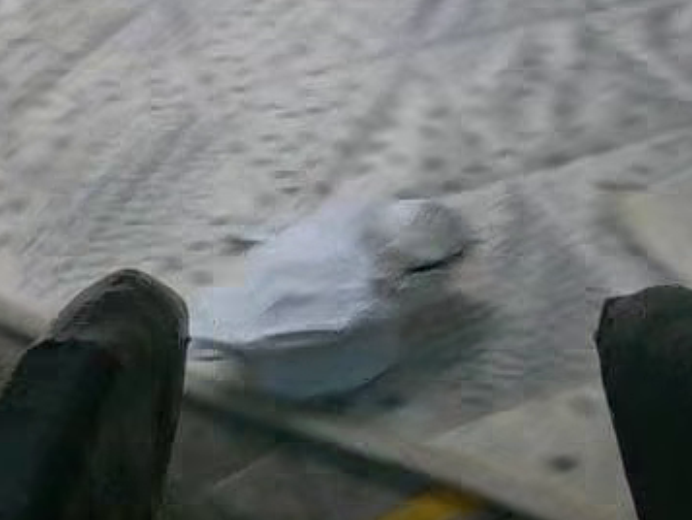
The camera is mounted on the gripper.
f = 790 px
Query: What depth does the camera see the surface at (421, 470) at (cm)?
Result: Approximately 23.0 centimetres.
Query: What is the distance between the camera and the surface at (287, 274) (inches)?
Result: Around 9.3 inches.
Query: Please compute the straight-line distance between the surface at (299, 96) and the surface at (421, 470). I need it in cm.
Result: 19.6 centimetres
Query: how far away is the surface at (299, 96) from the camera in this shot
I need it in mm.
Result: Close to 364 millimetres.
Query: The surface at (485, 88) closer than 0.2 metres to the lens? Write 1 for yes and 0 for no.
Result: 0
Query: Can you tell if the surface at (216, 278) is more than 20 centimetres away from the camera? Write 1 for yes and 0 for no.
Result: 1
